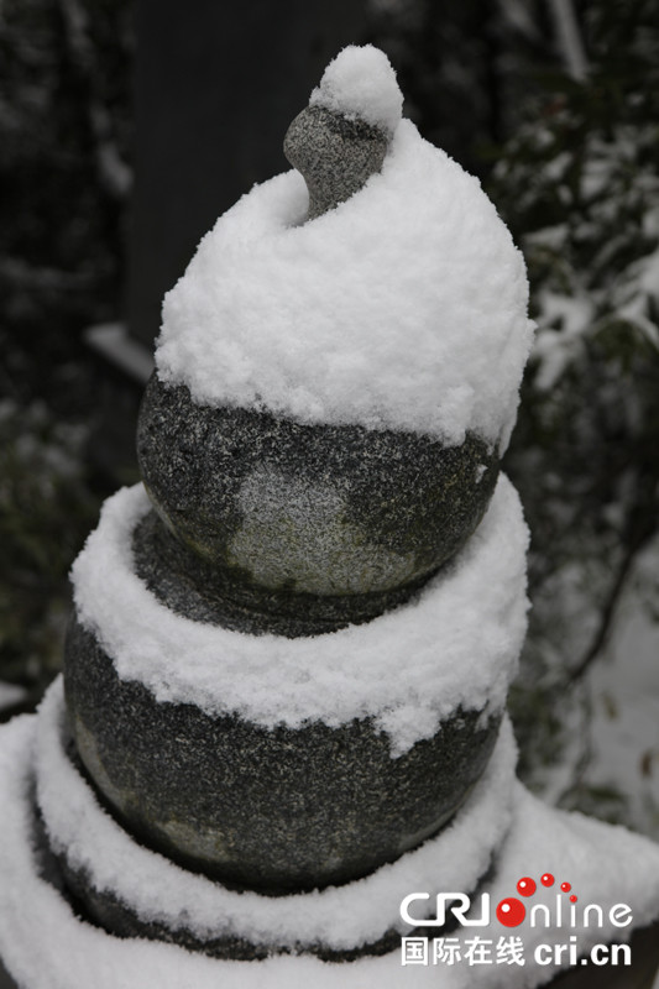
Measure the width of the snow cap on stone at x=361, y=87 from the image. 5.4 centimeters
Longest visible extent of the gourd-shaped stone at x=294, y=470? 36.7 centimeters
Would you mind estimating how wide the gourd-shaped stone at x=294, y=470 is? 22.6 centimeters
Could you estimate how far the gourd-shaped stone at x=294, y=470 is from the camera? 90.1 centimeters
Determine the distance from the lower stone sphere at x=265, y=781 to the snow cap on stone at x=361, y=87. 44.9 centimeters
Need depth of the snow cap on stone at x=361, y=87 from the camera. 89.5 centimeters
